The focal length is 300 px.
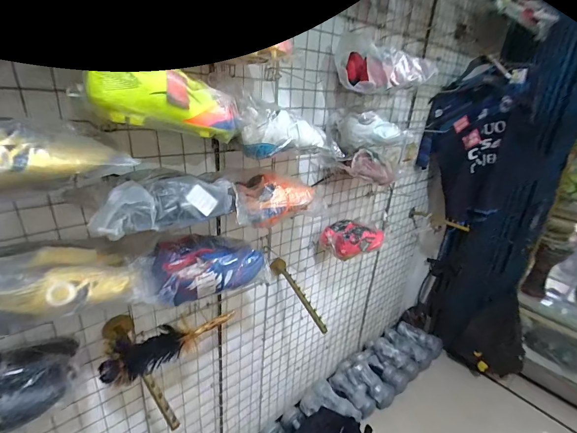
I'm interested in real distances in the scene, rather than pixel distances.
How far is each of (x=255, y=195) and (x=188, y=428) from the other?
3.034 ft

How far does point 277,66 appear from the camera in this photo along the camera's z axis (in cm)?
80.2

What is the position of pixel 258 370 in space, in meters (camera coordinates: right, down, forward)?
(-0.124, 0.633, 1.233)

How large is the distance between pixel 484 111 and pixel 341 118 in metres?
1.037

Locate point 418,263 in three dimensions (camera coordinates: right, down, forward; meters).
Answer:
(0.871, 0.315, 2.010)

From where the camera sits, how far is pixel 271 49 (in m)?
0.547

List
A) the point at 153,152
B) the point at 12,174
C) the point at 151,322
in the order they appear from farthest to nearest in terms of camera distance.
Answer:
the point at 151,322, the point at 153,152, the point at 12,174

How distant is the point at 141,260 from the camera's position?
2.001 feet

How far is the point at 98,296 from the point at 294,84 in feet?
2.326

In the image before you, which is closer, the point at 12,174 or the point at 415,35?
the point at 12,174

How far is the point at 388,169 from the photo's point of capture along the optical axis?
3.507ft

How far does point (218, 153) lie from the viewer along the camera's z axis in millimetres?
774

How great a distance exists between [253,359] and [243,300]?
1.046 feet

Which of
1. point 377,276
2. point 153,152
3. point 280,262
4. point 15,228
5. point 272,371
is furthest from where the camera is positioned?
point 377,276

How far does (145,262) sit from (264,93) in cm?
52.2

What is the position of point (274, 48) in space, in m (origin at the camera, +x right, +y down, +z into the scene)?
(-0.026, -0.307, 0.549)

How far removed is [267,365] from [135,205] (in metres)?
1.009

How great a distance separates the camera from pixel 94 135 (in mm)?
500

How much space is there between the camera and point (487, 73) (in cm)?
147.9

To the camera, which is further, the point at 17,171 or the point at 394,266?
the point at 394,266

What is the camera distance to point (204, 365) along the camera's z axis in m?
1.017

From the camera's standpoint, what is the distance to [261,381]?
4.178 feet
